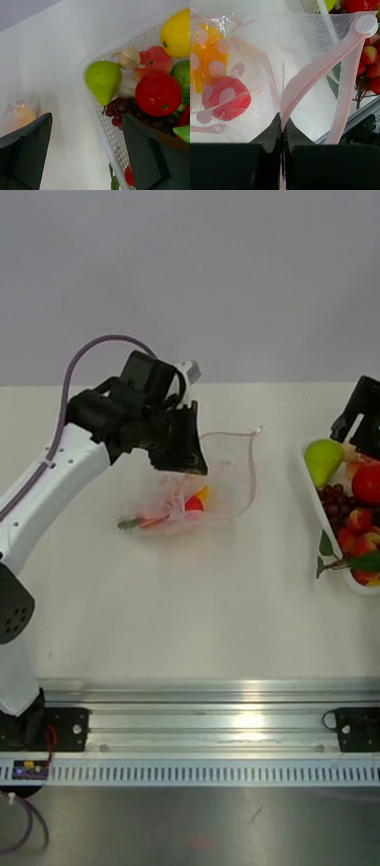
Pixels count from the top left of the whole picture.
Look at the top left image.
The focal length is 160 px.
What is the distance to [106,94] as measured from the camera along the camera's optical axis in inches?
11.81

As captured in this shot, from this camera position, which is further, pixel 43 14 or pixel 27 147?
pixel 43 14

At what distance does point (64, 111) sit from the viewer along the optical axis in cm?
43.7

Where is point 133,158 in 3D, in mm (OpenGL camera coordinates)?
(29, -48, -117)

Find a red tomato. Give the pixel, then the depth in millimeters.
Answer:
(158, 93), 258 millimeters

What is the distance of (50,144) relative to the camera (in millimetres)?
440

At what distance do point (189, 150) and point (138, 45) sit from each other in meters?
0.28

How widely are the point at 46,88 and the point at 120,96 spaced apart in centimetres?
23.4

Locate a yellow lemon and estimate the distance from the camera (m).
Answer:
[186,32], 0.244 m

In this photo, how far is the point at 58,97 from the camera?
1.463ft

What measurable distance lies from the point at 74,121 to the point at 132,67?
0.722 ft

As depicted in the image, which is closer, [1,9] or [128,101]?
[128,101]

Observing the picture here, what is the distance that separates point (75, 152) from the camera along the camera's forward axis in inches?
16.34

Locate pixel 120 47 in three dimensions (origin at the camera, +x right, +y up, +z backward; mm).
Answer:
(49, 94, -310)

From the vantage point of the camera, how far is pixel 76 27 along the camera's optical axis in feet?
1.48

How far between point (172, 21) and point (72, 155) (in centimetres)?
37.6

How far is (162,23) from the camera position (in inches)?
11.29

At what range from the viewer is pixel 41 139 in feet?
0.38

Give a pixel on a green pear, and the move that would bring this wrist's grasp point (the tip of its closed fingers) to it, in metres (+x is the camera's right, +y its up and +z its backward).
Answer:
(103, 79), offset (0.023, 0.049, -0.135)

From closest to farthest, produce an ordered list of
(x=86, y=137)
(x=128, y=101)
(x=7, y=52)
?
(x=128, y=101) < (x=86, y=137) < (x=7, y=52)
